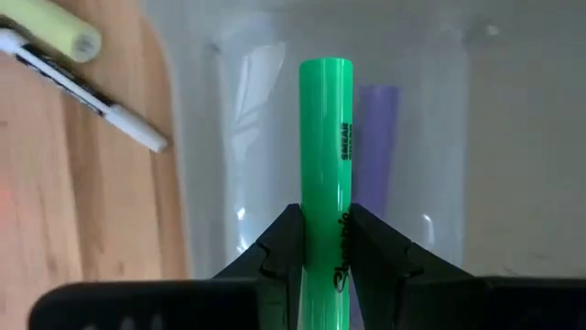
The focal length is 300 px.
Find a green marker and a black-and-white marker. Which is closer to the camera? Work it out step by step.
Green marker: pixel (324, 72), depth ~ 9.2 cm
Black-and-white marker: pixel (16, 47), depth ~ 13.9 cm
Comparison: 9.2 < 13.9
Answer: green marker
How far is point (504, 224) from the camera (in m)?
0.163
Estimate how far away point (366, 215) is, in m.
0.093
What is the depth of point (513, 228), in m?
0.164
